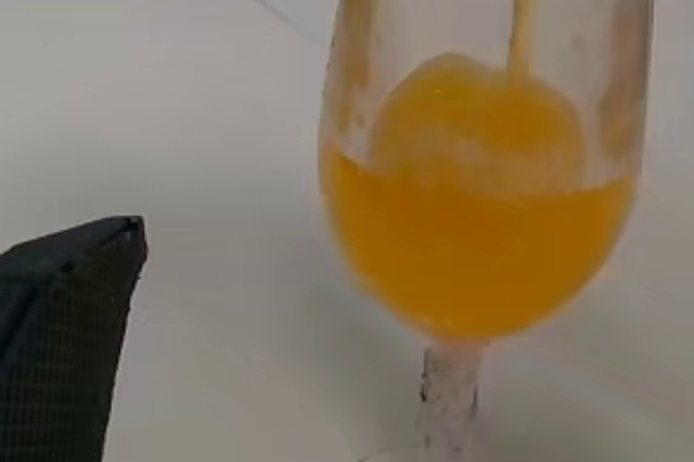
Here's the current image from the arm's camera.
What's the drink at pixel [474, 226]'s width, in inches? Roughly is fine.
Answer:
2 in
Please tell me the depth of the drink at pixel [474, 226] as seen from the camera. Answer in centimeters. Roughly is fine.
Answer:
18 cm
